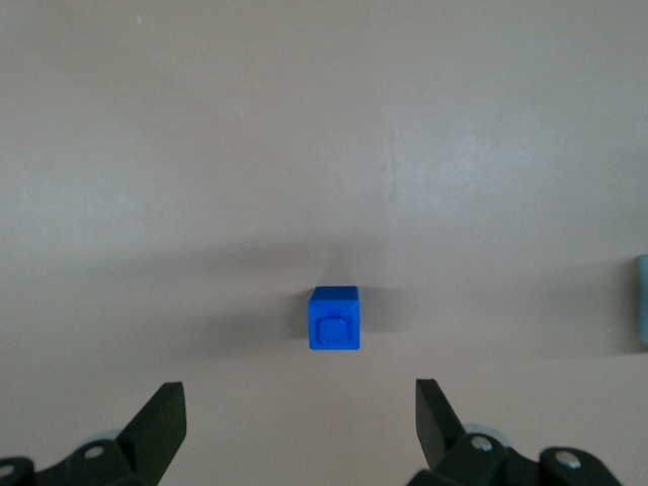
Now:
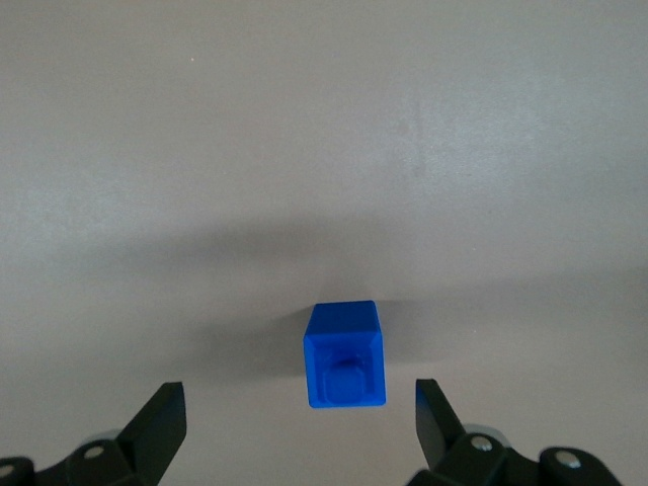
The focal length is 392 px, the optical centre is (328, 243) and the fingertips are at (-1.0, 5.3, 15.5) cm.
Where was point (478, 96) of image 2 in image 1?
[435, 149]
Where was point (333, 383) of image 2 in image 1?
[326, 329]
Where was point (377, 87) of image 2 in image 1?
[366, 139]
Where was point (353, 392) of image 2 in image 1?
[339, 336]
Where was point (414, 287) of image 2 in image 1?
[386, 278]
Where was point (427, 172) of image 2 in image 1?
[398, 199]
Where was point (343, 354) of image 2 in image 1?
[333, 314]
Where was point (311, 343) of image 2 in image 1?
[313, 306]
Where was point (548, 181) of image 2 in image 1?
[480, 210]
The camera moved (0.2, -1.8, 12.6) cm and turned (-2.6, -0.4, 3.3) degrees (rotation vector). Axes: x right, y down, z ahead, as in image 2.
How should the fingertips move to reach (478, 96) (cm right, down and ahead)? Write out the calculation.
In image 1: (435, 149)
Lens distortion: small
With the camera's turn undone = (435, 149) rotated by (2.6, 0.4, -3.3) degrees = (433, 124)
Disparity in x = 433 - 478 = -45 px
Pixels from centre = 433 - 328 = 105 px
Depth = (focal length * move right - pixels from centre * move ahead) / disparity = (392 * 0.2 - 105 * 12.6) / (-45) = (78.4 - 1323) / (-45) = -1244.6 / (-45) = 27.7 cm
Right of the camera: about 10.7 cm
Down from the camera: about -10.5 cm
Offset = (right, down, depth) - fingertips = (10.7, -10.5, 27.7) - (-1.0, 5.3, 15.5) = (11.7, -15.8, 12.2) cm
Between the fingers? no
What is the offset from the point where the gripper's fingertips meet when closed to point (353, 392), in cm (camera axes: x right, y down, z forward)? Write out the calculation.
In image 1: (339, 336)
Lens distortion: small
With the camera's turn undone = (339, 336) rotated by (2.6, 0.4, -3.3) degrees = (346, 317)
Disparity in y = 317 - 392 = -75 px
Pixels from centre = 317 - 243 = 74 px
Depth = (focal length * move down - pixels from centre * move ahead) / disparity = (392 * (-1.8) - 74 * 12.6) / (-75) = (-705.6 - 932.4) / (-75) = -1638 / (-75) = 21.8 cm
Right of the camera = (x - centre x) * depth / focal length = (353 - 328) * 21.8 / 392 = 1.4 cm
Down from the camera = (y - centre y) * depth / focal length = (392 - 243) * 21.8 / 392 = 8.3 cm
Offset = (right, down, depth) - fingertips = (1.4, 8.3, 21.8) - (-1.0, 5.3, 15.5) = (2.4, 3.0, 6.3) cm
Between the fingers? no
